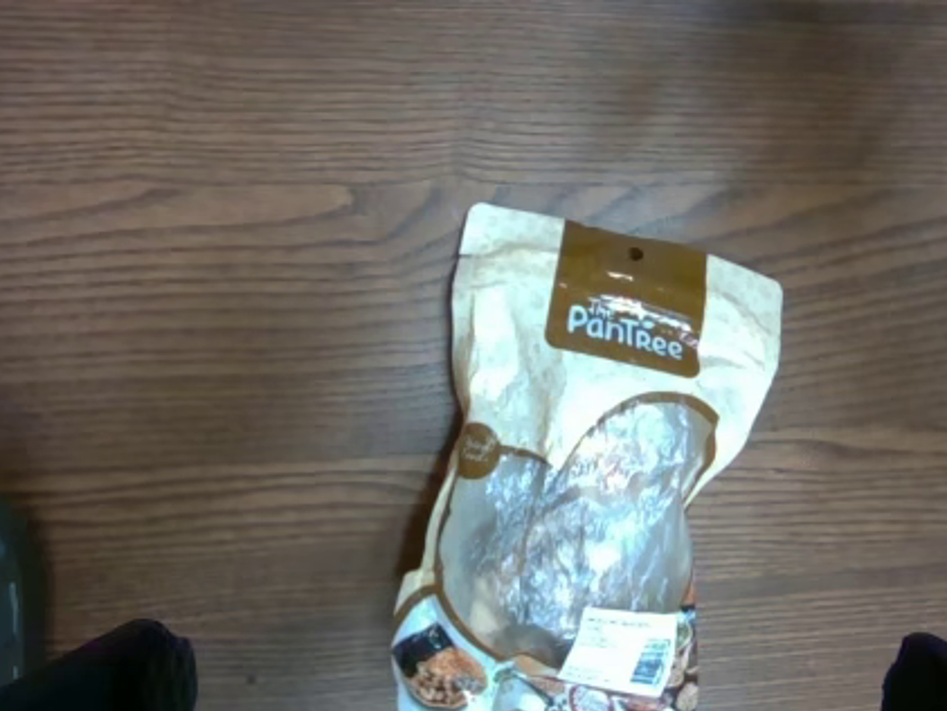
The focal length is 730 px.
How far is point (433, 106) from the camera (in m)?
0.332
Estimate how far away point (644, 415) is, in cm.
31.0
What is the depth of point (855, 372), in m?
0.367
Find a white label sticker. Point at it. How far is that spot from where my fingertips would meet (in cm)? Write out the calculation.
Where the fingertips would meet: pixel (528, 666), depth ≈ 9.5 cm
White label sticker: pixel (617, 662), depth ≈ 31.1 cm
Forward = object depth − fingertip depth = 31.1 − 9.5 = 21.6 cm
Right of the fingertips ≈ 3.6 cm
Down from the fingertips ≈ 7.5 cm
Straight-line distance = √(forward² + right² + down²) = √(21.6² + 3.6² + 7.5²) = 23.1 cm
